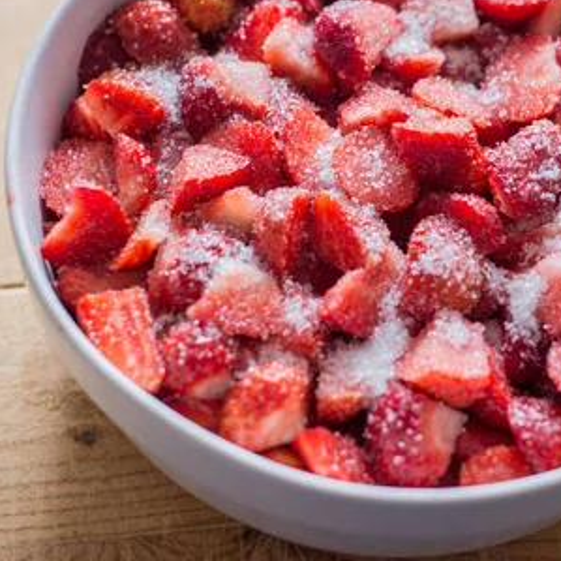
1. Let's figure out how wide the sliced strawberry located at x=411, y=438 is.
1. 14 mm
2. 28 mm
2
2. How far away from the viewer does the sliced strawberry located at x=411, y=438 sit?
1. 293 mm
2. 520 mm
2
3. Find the depth of the pile of strawberries.
1. 1066 mm
2. 573 mm
2
